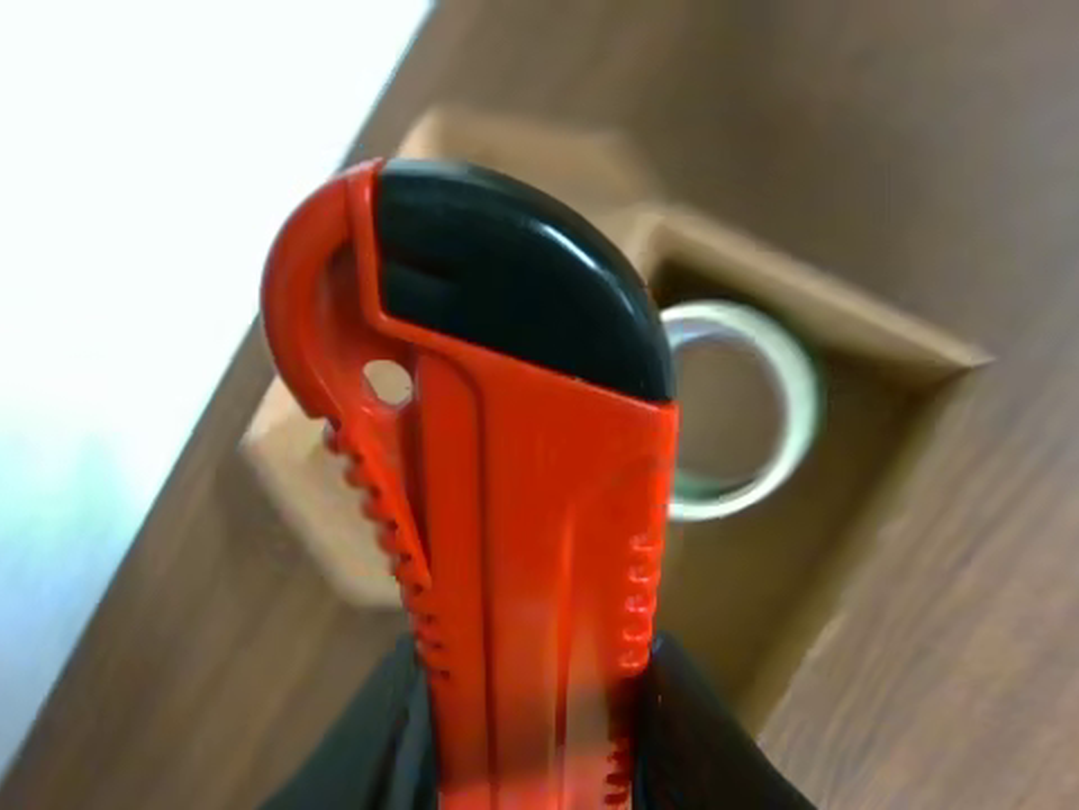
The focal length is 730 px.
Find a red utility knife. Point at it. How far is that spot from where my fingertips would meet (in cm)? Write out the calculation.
Where the fingertips would meet: at (533, 666), depth ≈ 9.5 cm
Red utility knife: at (441, 273), depth ≈ 6.6 cm
Forward = object depth - fingertip depth = 6.6 - 9.5 = -2.9 cm
Right of the fingertips ≈ -0.8 cm
Down from the fingertips ≈ -4.6 cm
Total distance = √(forward² + right² + down²) = √((-2.9)² + (-0.8)² + (-4.6)²) = 5.5 cm
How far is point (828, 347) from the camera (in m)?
0.36
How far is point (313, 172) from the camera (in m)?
0.45
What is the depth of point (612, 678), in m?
0.08
